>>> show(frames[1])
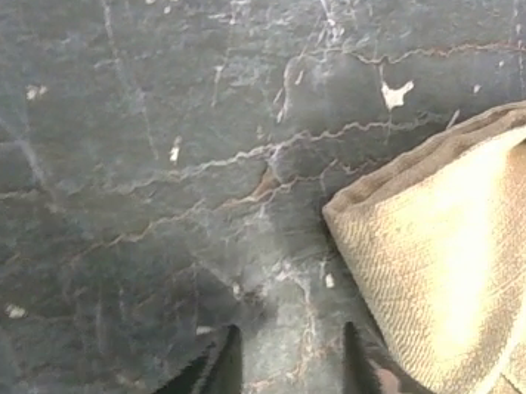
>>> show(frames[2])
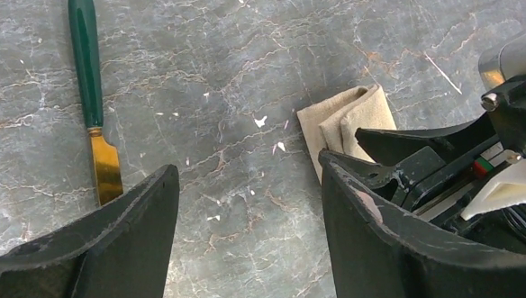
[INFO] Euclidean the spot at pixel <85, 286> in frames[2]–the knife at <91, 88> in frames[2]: 177 mm.
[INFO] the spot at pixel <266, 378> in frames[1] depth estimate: 157 mm.
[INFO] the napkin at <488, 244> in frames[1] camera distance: 160 mm.
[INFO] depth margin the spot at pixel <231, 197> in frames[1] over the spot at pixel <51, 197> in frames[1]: 20 mm.
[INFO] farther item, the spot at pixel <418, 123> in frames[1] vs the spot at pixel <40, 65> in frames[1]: The spot at pixel <418, 123> in frames[1].
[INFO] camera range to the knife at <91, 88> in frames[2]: 221 mm.
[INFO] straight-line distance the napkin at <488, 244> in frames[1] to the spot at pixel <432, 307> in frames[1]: 22 mm.
